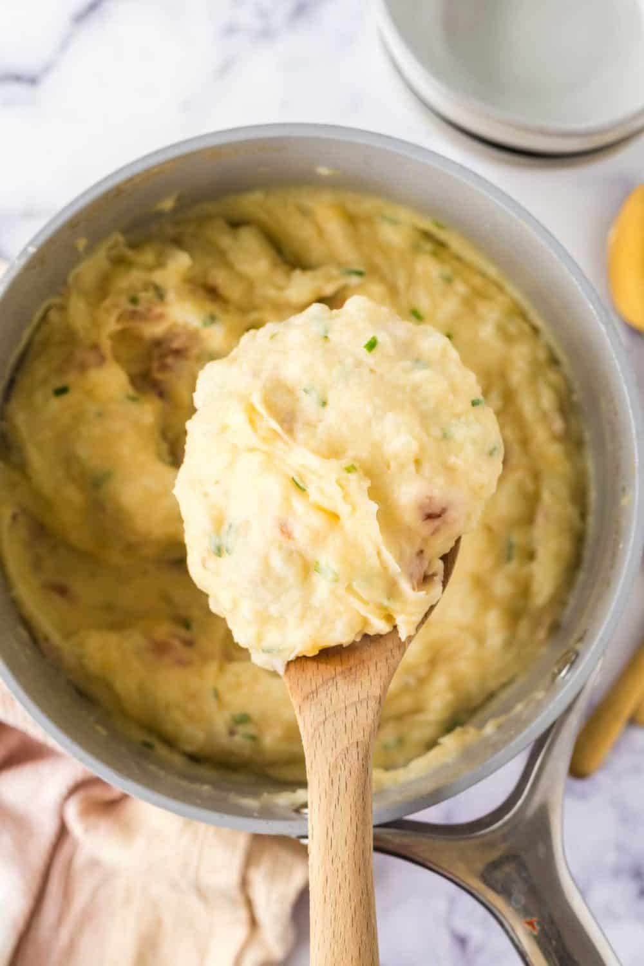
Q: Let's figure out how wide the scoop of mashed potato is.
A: 67 mm, roughly.
